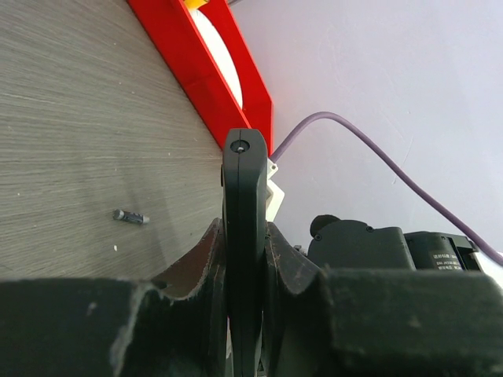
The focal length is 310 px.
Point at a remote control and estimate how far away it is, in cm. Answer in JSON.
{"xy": [244, 180], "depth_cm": 8.8}
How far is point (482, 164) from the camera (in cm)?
67.6
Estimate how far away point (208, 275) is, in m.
0.08
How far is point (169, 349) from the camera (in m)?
0.04
